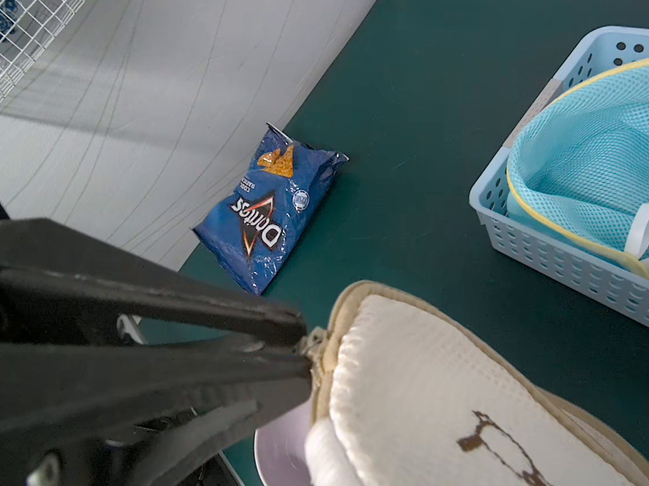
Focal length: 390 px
If I'm looking through this camera, how far away is the blue chips bag at [252, 227]?
About 55.7 cm from the camera.
